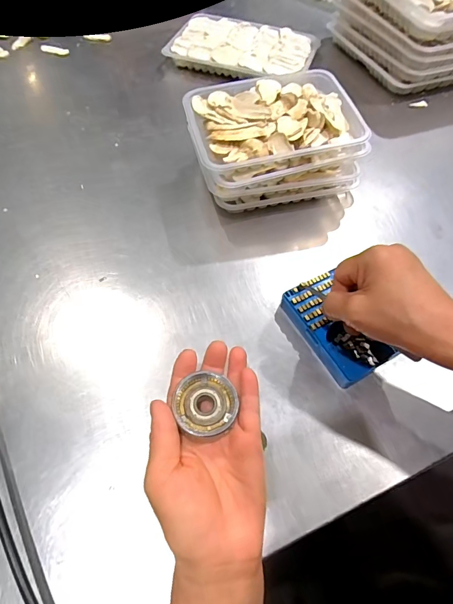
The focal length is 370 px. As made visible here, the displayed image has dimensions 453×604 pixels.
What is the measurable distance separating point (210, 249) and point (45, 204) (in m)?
0.205

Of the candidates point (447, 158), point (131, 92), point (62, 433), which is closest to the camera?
point (62, 433)

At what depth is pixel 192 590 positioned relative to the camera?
22.2cm

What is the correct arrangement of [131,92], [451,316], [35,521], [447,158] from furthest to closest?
[131,92], [447,158], [35,521], [451,316]

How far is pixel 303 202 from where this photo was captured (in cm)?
45.8

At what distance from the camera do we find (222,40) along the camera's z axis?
60.8 centimetres

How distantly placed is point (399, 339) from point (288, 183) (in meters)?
0.234

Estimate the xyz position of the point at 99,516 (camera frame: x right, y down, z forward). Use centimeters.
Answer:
(-9.6, 16.3, 28.1)

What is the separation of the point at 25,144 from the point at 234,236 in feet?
1.042

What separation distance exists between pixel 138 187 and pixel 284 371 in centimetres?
29.5

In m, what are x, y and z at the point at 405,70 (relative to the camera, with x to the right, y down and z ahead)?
(0.272, -0.352, 0.562)

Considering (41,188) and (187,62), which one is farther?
(187,62)

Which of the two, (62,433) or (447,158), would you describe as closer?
(62,433)

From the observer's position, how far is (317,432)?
0.312 m

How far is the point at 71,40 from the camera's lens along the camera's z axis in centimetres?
65.0

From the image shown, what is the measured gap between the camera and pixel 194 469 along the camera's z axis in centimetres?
24.8

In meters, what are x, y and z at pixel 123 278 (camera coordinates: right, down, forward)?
(-0.109, -0.024, 0.391)

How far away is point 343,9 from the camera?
0.614m

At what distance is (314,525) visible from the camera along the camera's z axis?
0.911 ft

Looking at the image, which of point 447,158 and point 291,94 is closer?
point 291,94

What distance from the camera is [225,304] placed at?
375 millimetres

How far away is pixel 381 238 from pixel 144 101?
0.406m

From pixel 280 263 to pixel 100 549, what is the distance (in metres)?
0.304
